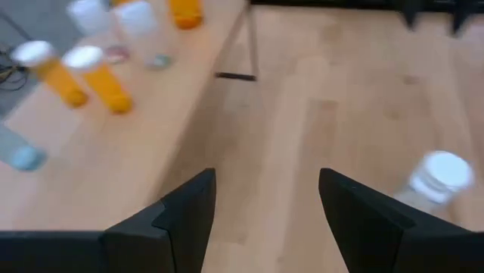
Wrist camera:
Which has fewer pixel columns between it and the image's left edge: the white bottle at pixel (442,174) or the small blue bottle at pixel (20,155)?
the small blue bottle
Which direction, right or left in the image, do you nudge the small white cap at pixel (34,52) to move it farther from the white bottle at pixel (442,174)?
left
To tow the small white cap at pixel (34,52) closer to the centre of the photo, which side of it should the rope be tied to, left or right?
right
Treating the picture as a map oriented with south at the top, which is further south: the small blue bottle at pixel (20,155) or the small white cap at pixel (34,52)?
the small white cap
